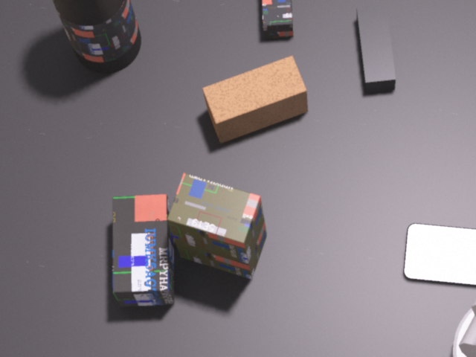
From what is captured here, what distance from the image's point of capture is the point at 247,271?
6.418 feet

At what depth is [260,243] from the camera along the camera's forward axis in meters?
1.965

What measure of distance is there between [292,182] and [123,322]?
10.65 inches

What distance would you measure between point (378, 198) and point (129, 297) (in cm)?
33.0

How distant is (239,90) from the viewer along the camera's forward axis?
1.982 metres

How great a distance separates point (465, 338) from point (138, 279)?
0.406 meters

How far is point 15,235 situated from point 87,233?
8.9 centimetres

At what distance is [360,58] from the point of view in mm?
2065

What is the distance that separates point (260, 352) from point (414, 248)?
0.225m

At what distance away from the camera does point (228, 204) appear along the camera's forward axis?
1.844m

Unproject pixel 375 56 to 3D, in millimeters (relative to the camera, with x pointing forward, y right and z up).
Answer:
(2025, 171, 151)

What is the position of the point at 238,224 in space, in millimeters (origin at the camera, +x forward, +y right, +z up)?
(1836, 0, -52)

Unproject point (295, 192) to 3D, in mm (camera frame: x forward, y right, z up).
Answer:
(2017, 71, -17)

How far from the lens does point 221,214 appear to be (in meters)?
1.841

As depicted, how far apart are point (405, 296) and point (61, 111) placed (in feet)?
1.618

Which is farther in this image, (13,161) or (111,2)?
(13,161)

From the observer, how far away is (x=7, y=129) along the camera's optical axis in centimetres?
206.7

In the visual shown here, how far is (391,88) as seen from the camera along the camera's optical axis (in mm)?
2043

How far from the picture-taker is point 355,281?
1978 millimetres
